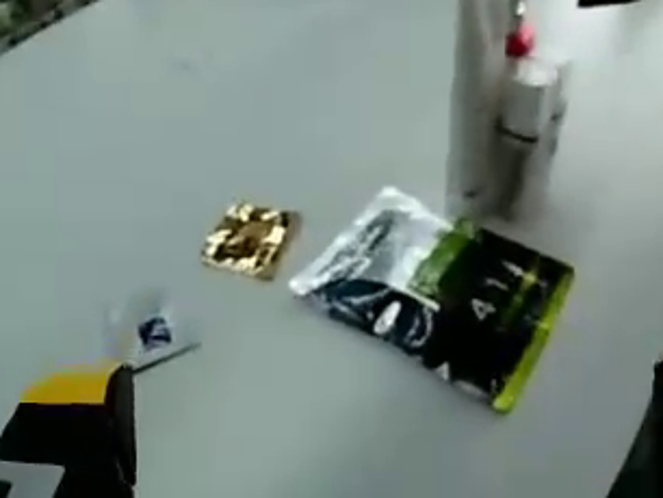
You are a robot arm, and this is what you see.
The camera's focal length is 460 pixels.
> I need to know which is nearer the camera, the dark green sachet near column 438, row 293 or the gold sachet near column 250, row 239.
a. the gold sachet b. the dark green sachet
b. the dark green sachet
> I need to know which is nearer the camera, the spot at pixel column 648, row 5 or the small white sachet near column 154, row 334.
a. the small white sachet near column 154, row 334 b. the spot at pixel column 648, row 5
a. the small white sachet near column 154, row 334
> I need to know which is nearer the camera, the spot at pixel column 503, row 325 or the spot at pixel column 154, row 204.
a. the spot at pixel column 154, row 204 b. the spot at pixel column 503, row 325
b. the spot at pixel column 503, row 325
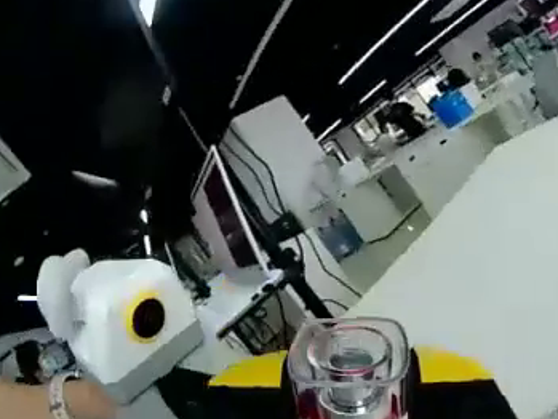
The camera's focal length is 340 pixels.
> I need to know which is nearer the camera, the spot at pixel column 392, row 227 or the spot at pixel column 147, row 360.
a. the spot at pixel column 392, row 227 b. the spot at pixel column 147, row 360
b. the spot at pixel column 147, row 360
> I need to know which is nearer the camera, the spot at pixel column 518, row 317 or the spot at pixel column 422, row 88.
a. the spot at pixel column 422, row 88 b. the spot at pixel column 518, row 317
b. the spot at pixel column 518, row 317
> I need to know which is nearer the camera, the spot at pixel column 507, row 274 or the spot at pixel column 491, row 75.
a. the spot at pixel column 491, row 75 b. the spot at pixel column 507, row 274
b. the spot at pixel column 507, row 274
